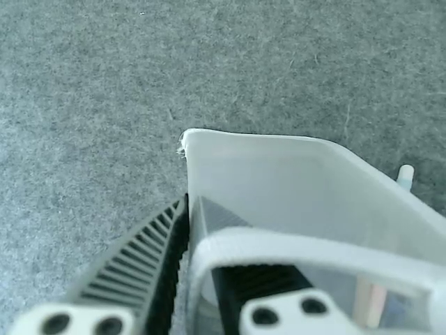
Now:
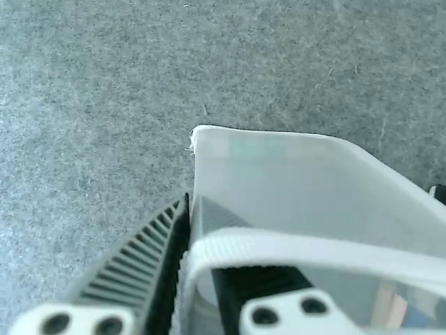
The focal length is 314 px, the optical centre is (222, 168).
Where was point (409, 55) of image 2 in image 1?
[367, 39]
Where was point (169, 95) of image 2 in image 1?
[134, 104]
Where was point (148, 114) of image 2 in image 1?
[114, 124]
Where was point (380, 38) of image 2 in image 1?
[336, 26]
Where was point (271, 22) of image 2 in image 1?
[228, 21]
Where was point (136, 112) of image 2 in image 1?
[102, 124]
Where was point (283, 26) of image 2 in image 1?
[240, 23]
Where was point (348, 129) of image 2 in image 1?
[314, 118]
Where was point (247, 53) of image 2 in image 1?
[207, 54]
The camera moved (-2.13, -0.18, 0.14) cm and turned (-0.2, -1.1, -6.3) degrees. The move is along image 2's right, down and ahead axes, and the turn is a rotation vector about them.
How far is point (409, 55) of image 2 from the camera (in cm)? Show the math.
Same point in image 1: (367, 39)
Lens distortion: small
Without the rotation = (367, 39) rotated by (0.2, 1.1, 6.3) degrees = (388, 54)
Parallax in x = 388 - 409 = -21 px
Pixels from centre = 388 - 222 = 166 px
Depth = (focal length * move right - pixels from centre * move ahead) / parallax = (314 * (-2.13) - 166 * 0.14) / (-21) = (-668.82 - 23.24) / (-21) = -692.06 / (-21) = 33.0 cm
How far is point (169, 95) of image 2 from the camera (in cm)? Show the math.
Same point in image 1: (134, 104)
Lens distortion: small
Without the rotation = (134, 104) rotated by (0.2, 1.1, 6.3) degrees = (148, 94)
Parallax in x = 148 - 169 = -21 px
Pixels from centre = 148 - 222 = -74 px
Depth = (focal length * move right - pixels from centre * move ahead) / parallax = (314 * (-2.13) - (-74) * 0.14) / (-21) = (-668.82 - (-10.36)) / (-21) = -658.46 / (-21) = 31.4 cm
